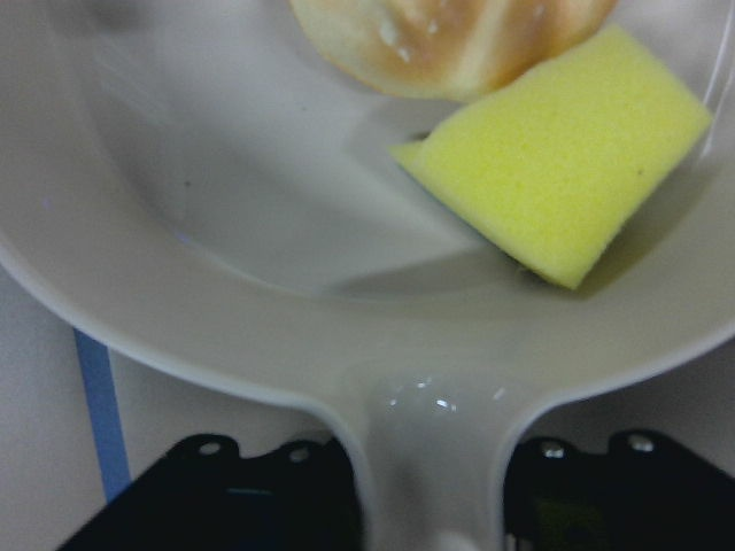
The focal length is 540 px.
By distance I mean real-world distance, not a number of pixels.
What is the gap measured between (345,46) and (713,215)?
0.378 ft

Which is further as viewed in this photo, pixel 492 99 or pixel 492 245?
pixel 492 245

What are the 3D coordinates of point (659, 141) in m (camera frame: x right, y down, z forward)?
(0.075, -0.035, 0.143)

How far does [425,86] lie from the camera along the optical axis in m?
0.15

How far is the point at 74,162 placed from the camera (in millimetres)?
150

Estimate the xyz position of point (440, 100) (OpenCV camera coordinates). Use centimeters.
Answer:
(2.0, -5.4, 16.6)

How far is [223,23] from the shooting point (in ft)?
0.53

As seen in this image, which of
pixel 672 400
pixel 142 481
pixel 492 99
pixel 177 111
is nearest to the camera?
pixel 142 481

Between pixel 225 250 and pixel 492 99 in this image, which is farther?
pixel 225 250

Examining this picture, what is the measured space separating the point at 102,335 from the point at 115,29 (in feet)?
0.30

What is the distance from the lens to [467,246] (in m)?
0.17

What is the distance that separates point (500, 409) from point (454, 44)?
0.319ft

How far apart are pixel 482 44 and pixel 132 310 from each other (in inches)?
4.59

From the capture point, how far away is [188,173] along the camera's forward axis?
0.539ft

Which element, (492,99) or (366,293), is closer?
(492,99)

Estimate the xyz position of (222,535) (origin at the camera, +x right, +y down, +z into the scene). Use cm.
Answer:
(-2.8, 4.8, 9.8)

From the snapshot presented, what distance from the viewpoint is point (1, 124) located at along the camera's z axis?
135 mm

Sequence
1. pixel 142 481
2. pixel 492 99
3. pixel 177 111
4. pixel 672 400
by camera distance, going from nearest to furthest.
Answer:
pixel 142 481 → pixel 492 99 → pixel 177 111 → pixel 672 400

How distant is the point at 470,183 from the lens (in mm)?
142

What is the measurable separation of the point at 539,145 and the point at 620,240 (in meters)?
0.04

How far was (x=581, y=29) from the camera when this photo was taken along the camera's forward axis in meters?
0.15

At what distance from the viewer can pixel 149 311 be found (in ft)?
0.47

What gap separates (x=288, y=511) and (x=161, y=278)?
0.267 feet
